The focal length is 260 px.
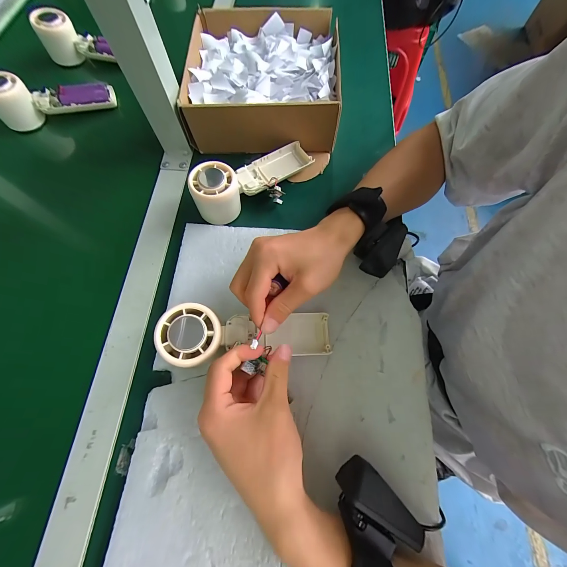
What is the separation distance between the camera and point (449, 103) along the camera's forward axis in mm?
1638

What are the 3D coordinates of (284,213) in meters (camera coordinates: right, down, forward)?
(0.001, -0.095, 0.353)

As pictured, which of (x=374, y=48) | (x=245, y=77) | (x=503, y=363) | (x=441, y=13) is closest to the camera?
(x=503, y=363)

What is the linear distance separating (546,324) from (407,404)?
5.27 inches

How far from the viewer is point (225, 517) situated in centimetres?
22.5

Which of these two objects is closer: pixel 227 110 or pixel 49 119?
pixel 227 110

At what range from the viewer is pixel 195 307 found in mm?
238

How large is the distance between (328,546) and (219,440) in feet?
0.309

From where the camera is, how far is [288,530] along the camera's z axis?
163mm

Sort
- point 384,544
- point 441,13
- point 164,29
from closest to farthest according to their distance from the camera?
1. point 384,544
2. point 164,29
3. point 441,13

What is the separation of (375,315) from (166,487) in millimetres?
260

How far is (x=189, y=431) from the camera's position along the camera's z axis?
0.248 metres

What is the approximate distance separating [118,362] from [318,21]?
1.864 feet

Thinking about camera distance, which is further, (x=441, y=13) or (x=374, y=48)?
(x=441, y=13)

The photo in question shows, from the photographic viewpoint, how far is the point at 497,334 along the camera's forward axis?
0.226m

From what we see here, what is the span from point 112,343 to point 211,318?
0.458 feet

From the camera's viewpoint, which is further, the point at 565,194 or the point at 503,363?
the point at 503,363

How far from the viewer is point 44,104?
1.280 ft

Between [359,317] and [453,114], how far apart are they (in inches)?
9.57

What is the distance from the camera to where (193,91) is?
0.332m

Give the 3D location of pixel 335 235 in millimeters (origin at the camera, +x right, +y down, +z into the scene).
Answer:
(49, -45, 244)

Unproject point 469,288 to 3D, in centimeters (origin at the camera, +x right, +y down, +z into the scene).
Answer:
(18.7, 0.5, 26.0)

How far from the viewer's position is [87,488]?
24.2 centimetres
